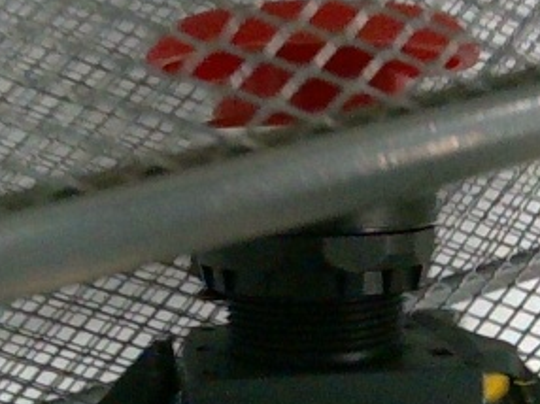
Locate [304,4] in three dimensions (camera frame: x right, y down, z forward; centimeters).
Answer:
(0.4, -2.0, 7.7)

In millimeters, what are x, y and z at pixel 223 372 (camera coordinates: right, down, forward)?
(-5, 18, 78)

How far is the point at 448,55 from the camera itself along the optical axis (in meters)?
0.078

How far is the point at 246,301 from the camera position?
0.266ft

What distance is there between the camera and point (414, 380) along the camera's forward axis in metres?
0.077

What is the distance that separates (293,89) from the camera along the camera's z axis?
0.076 meters

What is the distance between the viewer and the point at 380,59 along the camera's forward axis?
76 millimetres

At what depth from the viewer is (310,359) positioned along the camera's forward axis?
3.14 inches

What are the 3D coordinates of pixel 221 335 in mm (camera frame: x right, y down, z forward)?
(-6, 15, 86)

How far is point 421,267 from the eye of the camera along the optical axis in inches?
3.24

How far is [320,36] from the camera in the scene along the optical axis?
0.247 ft

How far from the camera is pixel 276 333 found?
8.0 centimetres

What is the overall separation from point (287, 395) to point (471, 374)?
0.019 m
